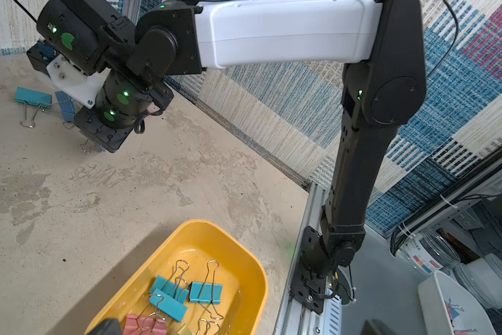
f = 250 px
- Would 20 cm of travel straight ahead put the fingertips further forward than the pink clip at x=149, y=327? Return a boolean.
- True
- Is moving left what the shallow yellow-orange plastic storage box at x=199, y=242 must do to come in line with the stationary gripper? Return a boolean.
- False
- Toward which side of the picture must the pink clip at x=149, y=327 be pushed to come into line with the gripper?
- Right
